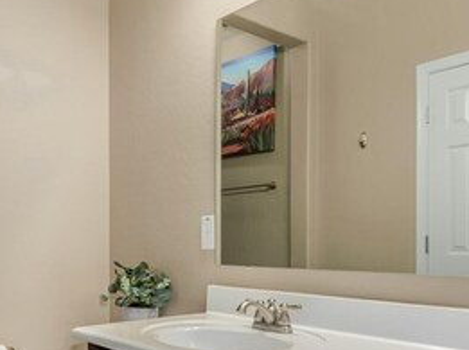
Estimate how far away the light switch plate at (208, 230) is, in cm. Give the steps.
Opposite edges: (207, 214), (208, 250)
True size ≈ 14.4 cm
Size in the image = sqrt((208 - 207)^2 + (250 - 214)^2) = 36 px
Focal length ≈ 520 px
Distance = focal length * true size / size in the image = 520 * 14.4 / 36 = 208.0 cm
